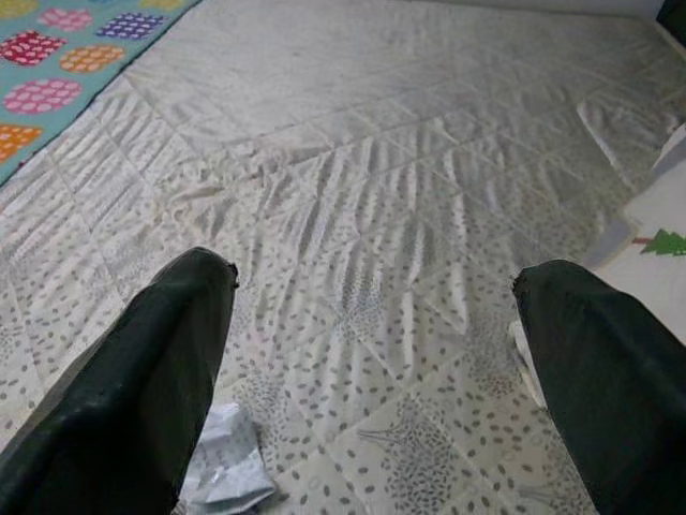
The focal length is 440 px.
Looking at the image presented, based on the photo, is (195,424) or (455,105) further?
(455,105)

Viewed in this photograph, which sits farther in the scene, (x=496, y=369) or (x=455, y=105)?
(x=455, y=105)

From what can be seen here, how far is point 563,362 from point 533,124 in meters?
0.801

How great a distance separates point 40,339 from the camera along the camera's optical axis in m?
0.461

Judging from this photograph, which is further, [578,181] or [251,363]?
[578,181]

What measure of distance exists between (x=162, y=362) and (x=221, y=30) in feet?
3.685

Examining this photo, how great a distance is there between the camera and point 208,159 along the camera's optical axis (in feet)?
2.237

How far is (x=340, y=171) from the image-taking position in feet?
2.187

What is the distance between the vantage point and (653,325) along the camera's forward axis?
0.068 meters

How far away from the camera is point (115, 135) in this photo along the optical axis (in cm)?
72.2

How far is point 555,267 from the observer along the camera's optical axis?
0.091 m

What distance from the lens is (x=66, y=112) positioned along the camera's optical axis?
765mm

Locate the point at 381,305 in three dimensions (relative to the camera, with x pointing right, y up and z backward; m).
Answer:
(0.045, -0.056, -0.499)

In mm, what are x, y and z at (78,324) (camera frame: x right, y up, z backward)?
(-283, -74, -474)

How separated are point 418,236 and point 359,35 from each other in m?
0.664

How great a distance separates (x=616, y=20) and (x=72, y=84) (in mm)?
1286

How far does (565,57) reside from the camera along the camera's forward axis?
975mm
